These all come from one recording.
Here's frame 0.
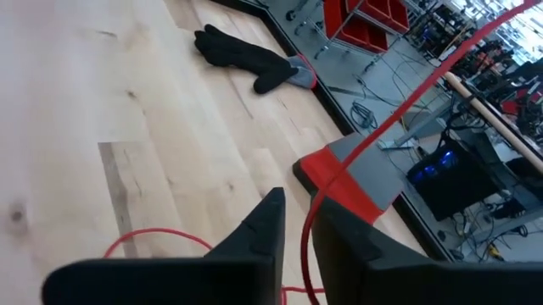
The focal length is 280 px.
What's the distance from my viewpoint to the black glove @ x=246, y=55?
419 mm
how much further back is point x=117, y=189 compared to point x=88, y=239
30 mm
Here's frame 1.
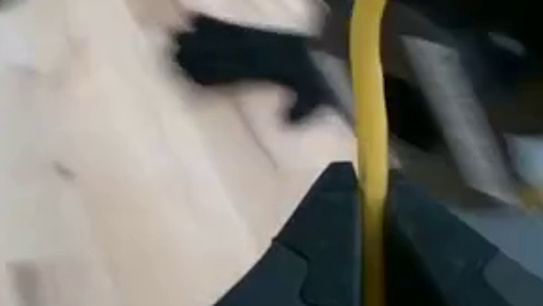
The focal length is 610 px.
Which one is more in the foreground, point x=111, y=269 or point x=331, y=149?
point x=111, y=269
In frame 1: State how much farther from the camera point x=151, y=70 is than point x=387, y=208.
373 mm
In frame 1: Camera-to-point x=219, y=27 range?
513 mm
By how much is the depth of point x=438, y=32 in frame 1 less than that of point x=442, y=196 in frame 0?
1997 mm
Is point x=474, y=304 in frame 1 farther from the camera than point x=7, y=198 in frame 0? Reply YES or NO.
NO
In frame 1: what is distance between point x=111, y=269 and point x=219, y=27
250 mm
